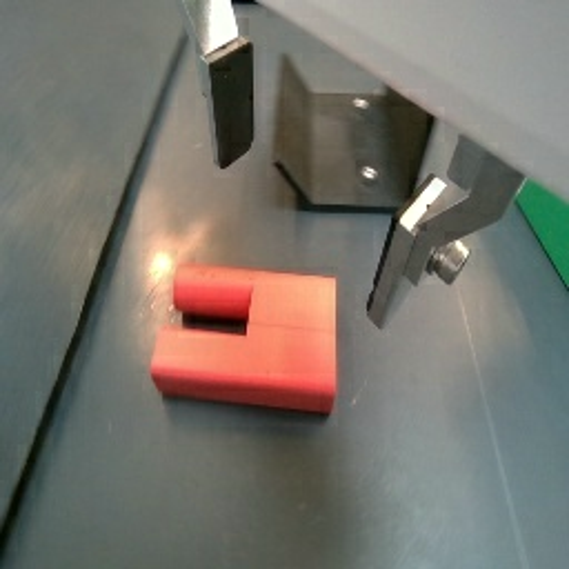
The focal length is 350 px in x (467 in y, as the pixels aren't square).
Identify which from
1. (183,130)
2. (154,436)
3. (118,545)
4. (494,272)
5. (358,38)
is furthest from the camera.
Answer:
(183,130)

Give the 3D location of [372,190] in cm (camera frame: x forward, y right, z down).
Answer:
(27.4, 7.5, -5.7)

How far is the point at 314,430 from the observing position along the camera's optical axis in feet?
0.64

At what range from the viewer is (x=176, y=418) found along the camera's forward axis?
19.8cm

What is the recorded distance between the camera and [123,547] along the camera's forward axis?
0.17 m

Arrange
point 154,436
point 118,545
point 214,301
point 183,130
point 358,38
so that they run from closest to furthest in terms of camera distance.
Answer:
point 358,38
point 118,545
point 154,436
point 214,301
point 183,130

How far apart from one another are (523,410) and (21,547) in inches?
10.68

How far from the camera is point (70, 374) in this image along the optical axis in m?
0.21

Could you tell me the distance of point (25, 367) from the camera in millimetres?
190

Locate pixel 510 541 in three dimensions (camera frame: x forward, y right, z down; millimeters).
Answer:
(168, 113, 93)

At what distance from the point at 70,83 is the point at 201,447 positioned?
234mm

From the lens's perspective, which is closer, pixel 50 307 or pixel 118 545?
pixel 118 545

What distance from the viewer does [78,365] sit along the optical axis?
21.4 centimetres

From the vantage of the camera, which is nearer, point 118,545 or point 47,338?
point 118,545

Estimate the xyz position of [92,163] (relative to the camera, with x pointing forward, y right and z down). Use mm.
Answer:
(261, -140, -70)

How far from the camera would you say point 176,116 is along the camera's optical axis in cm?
33.8

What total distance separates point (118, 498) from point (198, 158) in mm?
211

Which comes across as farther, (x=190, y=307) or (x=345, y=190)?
(x=345, y=190)

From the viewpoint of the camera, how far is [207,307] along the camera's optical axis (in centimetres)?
21.7

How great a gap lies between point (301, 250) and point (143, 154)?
0.537 feet

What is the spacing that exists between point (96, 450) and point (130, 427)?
0.02 metres

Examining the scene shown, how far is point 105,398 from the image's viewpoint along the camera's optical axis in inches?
8.04

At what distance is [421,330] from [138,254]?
201mm
